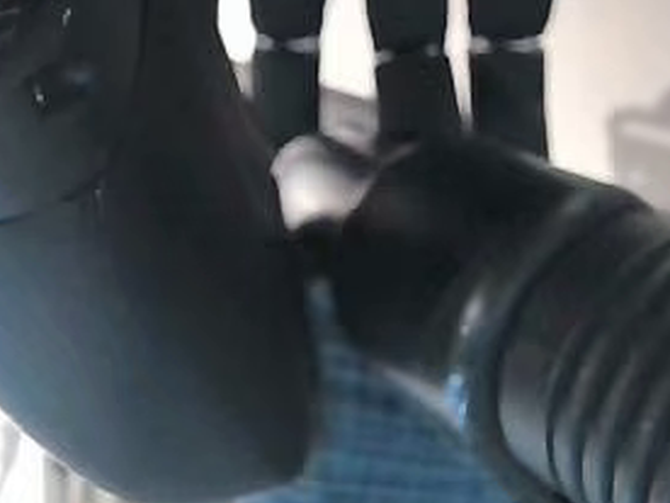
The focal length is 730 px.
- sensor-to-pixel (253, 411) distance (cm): 9
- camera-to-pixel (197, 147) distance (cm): 7
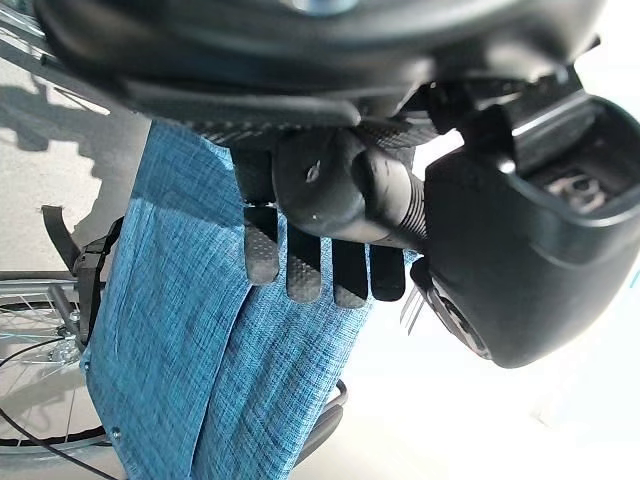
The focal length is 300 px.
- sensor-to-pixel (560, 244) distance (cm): 5
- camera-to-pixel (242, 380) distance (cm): 27
